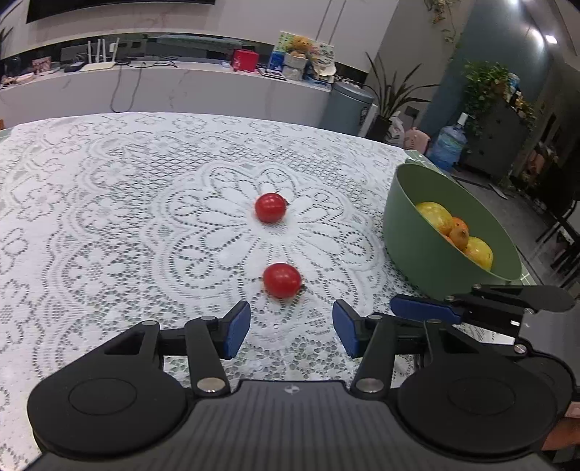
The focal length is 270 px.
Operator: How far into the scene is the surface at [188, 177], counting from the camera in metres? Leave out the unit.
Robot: 0.30
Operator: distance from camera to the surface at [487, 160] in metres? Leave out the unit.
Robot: 2.34
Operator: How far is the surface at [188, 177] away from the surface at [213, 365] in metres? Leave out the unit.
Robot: 0.27
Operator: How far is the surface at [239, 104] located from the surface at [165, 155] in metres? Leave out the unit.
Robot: 1.25
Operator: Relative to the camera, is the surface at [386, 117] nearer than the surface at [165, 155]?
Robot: Nope.
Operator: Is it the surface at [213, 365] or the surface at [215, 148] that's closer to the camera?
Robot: surface at [213, 365]
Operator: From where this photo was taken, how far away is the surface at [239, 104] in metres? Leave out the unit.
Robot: 1.37
